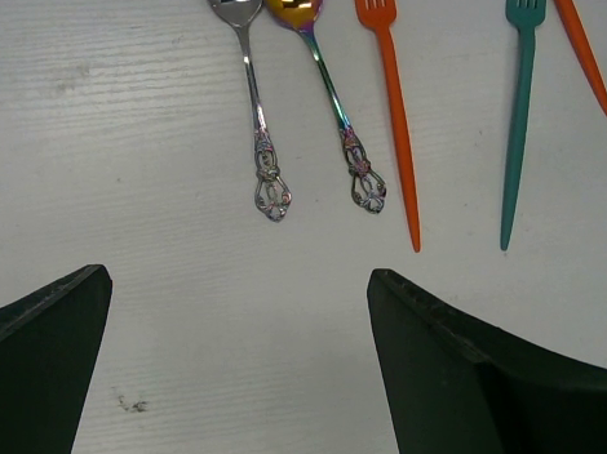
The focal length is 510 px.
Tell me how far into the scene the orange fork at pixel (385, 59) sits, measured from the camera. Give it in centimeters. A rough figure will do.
29

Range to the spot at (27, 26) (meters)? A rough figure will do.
0.26

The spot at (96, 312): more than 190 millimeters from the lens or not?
No.

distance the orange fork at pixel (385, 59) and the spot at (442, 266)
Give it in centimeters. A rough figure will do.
12

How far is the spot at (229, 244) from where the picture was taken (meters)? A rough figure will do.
0.28

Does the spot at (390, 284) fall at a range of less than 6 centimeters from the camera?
No.

